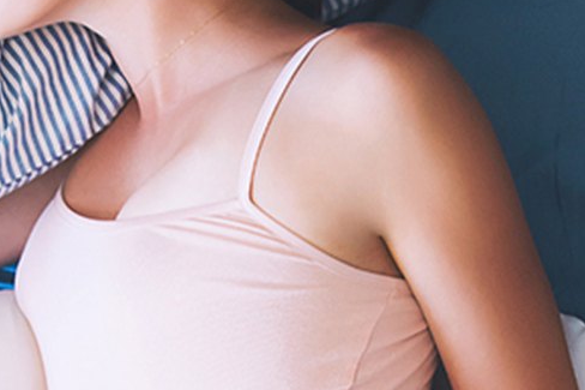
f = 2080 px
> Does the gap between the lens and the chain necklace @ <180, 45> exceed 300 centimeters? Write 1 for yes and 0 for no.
0
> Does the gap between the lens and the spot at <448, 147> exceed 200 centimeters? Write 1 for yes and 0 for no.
0
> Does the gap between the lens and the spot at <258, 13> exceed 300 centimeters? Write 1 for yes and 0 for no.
0
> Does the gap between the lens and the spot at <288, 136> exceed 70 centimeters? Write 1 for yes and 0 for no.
1
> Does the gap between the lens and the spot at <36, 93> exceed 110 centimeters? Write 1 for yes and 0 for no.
1
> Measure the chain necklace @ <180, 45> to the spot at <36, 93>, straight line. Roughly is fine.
0.14 meters
